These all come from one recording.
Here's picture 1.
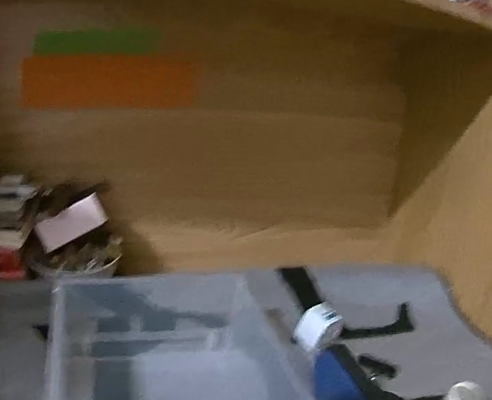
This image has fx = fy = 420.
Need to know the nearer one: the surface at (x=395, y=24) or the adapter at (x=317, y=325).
adapter at (x=317, y=325)
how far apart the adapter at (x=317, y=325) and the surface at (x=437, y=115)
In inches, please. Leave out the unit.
13.1
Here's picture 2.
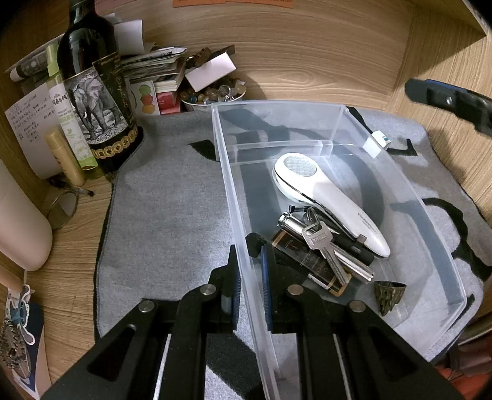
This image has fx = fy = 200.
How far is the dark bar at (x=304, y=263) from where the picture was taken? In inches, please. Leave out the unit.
6.1
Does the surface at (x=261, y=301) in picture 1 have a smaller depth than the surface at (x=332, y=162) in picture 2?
no
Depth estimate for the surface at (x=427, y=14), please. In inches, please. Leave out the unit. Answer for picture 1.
14.3
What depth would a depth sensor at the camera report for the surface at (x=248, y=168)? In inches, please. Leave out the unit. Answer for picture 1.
21.5
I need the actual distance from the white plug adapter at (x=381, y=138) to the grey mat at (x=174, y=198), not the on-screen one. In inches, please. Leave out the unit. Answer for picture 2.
11.7
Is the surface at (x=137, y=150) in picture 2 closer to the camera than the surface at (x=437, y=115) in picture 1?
yes
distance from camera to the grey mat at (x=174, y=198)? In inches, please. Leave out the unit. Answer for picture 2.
8.2
